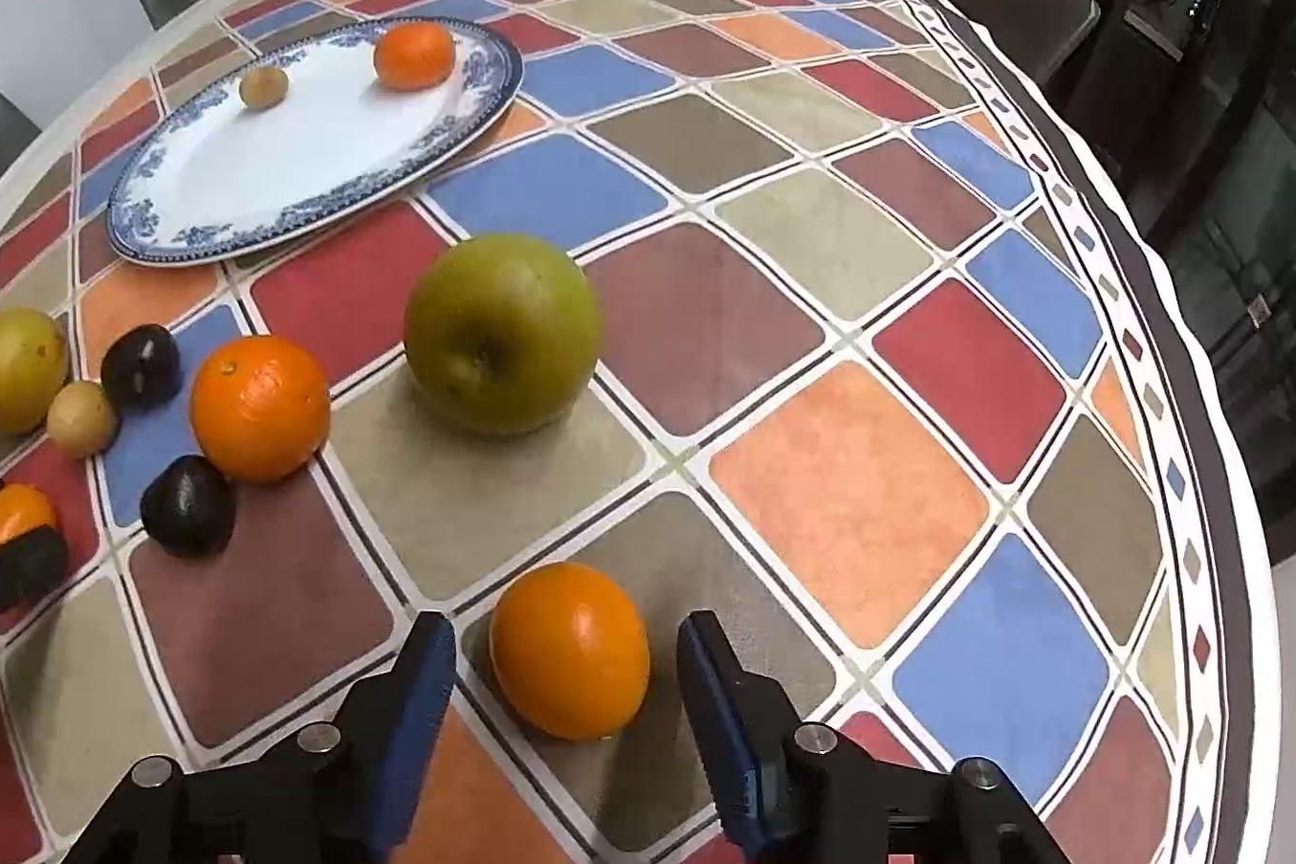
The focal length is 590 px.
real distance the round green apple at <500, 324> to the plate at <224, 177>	0.21 metres
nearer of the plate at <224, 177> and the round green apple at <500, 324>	The round green apple
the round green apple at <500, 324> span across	0.05 metres
